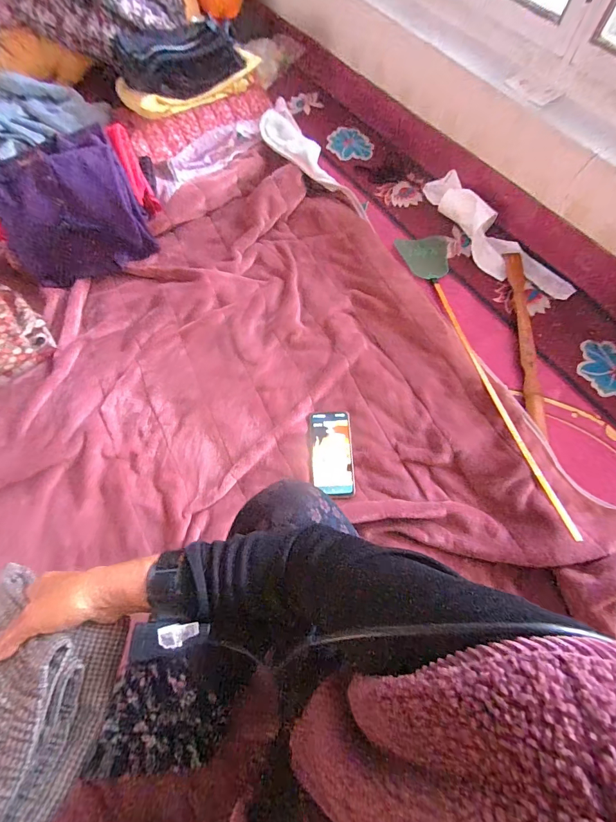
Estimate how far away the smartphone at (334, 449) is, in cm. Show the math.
Opposite edges: (328, 412), (334, 497)
True size across the view ≈ 16.1 cm
Apparent size = √((334 - 328)² + (497 - 412)²) = 85 px
Focal length ≈ 360 px
Depth = focal length · true size / apparent size = 360 · 16.1 / 85 = 68.2 cm
